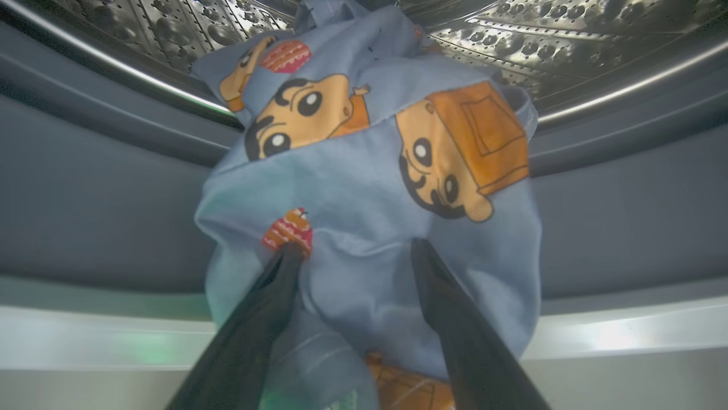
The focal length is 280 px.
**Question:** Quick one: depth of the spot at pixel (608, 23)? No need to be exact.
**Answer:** around 22 cm

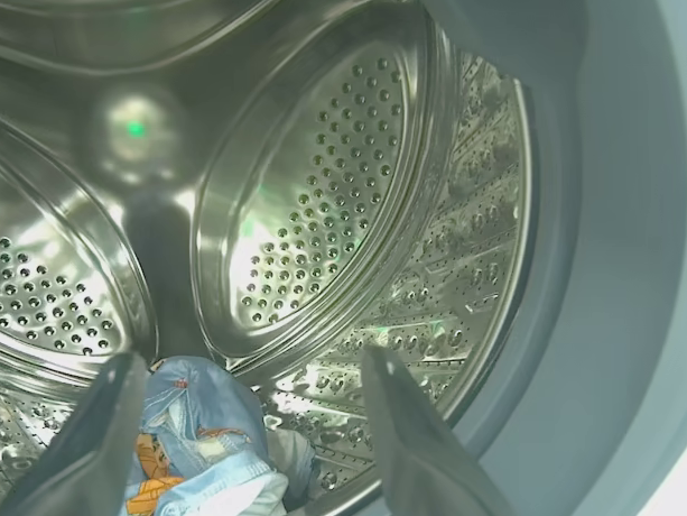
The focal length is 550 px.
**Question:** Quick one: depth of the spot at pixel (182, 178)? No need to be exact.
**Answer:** around 34 cm

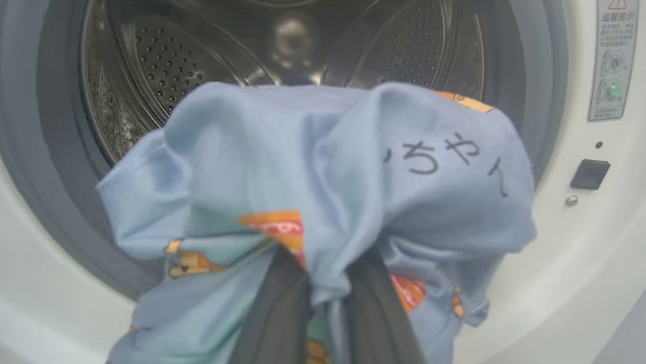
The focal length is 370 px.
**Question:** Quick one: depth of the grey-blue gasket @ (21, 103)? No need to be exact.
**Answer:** around 18 cm

